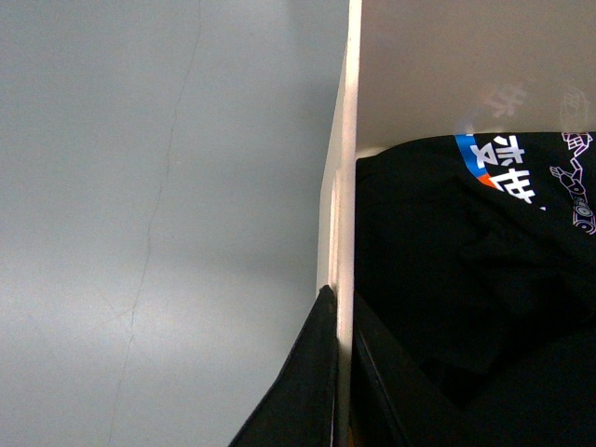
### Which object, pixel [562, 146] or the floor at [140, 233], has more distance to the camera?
The farther one is the floor at [140, 233].

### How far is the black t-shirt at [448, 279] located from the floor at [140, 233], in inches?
Around 11.1 in.

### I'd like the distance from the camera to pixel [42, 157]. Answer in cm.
Somewhere near 37.7 cm.

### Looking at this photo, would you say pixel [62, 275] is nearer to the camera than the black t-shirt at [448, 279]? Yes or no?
no

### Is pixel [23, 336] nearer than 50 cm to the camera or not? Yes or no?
yes

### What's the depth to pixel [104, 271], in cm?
Maybe 35.6 cm.

